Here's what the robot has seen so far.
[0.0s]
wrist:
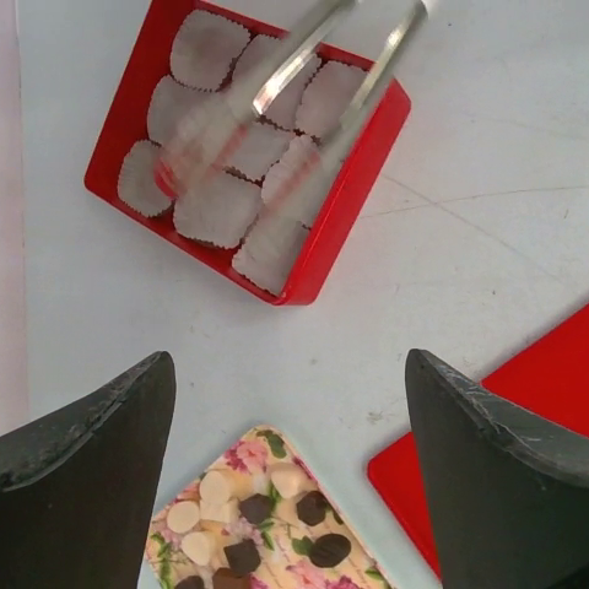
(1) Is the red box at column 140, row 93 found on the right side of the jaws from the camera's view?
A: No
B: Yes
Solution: A
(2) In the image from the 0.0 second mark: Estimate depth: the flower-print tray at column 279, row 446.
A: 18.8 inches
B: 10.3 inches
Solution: A
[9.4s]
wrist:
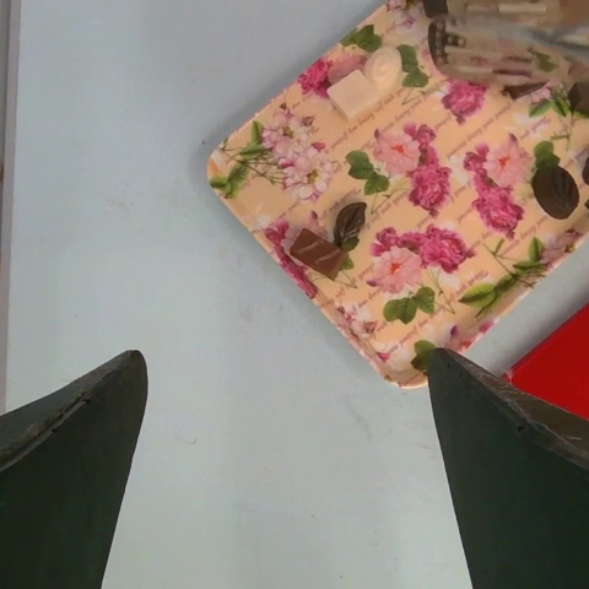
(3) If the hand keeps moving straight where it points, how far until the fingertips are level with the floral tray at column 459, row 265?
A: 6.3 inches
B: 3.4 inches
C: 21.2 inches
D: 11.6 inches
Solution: A
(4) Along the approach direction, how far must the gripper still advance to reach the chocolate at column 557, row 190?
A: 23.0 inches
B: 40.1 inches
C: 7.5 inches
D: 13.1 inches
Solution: C
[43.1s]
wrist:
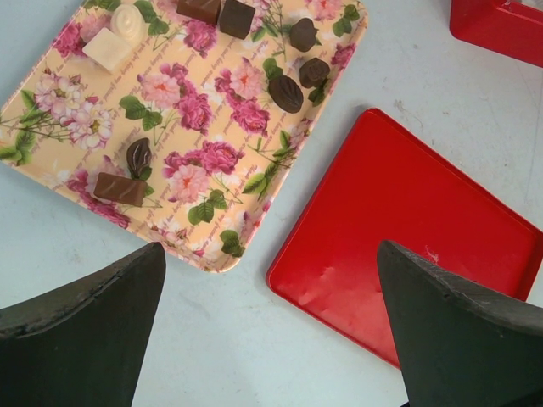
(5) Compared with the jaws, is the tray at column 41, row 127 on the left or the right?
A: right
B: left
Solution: B
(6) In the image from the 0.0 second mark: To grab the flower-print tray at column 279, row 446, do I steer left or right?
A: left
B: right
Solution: A
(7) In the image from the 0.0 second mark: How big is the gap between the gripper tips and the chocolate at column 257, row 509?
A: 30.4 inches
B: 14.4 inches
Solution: B
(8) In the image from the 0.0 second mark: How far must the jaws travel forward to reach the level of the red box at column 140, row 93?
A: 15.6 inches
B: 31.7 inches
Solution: A
